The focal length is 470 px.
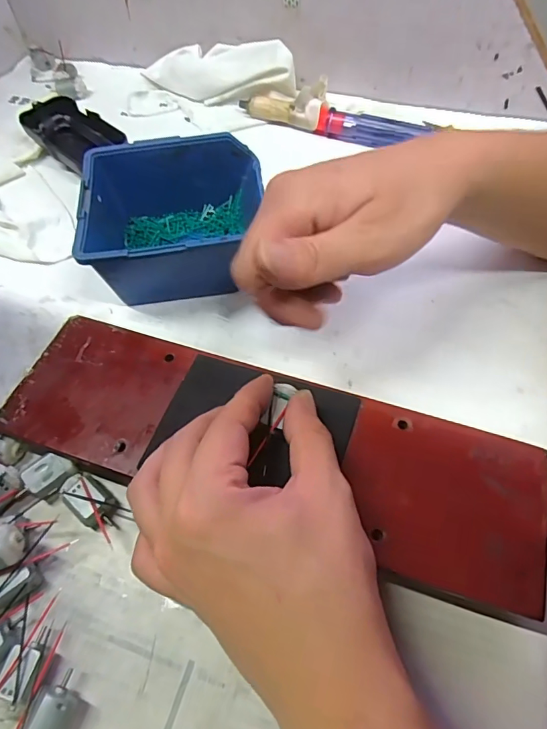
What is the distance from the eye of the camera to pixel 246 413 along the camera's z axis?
0.213m

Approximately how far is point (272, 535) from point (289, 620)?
28 millimetres

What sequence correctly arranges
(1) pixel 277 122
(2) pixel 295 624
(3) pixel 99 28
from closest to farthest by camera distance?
(2) pixel 295 624 → (1) pixel 277 122 → (3) pixel 99 28

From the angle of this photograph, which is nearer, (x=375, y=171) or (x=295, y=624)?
(x=295, y=624)

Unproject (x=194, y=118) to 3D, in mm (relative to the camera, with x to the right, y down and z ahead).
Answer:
(-77, -242, 457)

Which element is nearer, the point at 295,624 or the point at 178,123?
the point at 295,624

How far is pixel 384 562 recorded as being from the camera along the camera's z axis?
0.217 m

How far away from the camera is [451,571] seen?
213 mm

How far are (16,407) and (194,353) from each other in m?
0.105

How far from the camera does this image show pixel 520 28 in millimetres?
377

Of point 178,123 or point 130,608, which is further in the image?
point 178,123

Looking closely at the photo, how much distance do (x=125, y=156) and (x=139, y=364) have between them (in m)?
0.163

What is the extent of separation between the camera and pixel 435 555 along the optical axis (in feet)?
0.710

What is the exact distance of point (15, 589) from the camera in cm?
23.0

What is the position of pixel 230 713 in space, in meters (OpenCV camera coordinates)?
(-0.019, 0.155, 0.207)

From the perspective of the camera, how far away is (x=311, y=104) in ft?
1.358

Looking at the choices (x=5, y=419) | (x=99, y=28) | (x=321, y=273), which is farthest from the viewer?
(x=99, y=28)

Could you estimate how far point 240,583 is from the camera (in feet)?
0.533

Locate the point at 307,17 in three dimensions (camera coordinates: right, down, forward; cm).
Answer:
(3.0, -31.0, 41.6)

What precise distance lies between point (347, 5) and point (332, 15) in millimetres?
15

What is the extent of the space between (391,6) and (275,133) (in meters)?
0.137

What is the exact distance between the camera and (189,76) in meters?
0.456

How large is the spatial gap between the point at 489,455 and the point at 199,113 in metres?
0.410
